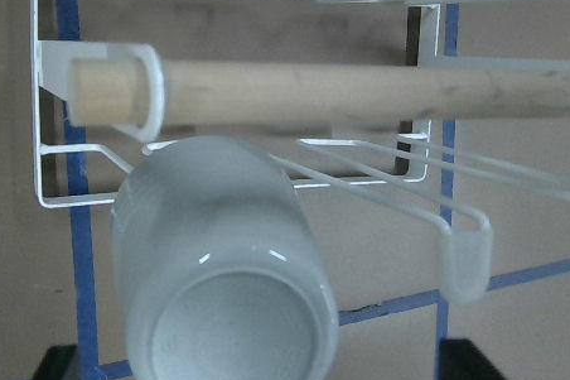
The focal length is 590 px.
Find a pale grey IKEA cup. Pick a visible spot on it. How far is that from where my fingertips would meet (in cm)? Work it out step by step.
Where the fingertips would meet: pixel (255, 354), depth ≈ 16.0 cm
Pale grey IKEA cup: pixel (225, 287), depth ≈ 14.9 cm
Ahead = object depth − fingertip depth = 14.9 − 16.0 = -1.1 cm
Right of the fingertips ≈ -0.8 cm
Down from the fingertips ≈ -2.1 cm
Straight-line distance = √(ahead² + right² + down²) = √((-1.1)² + (-0.8)² + (-2.1)²) = 2.5 cm
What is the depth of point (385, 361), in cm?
38.4
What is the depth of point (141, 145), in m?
0.297
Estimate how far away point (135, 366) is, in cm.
15.3
